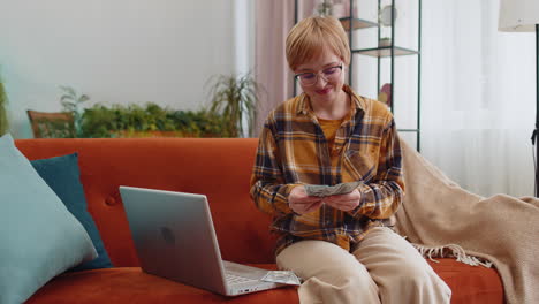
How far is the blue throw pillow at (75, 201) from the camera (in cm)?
162.4
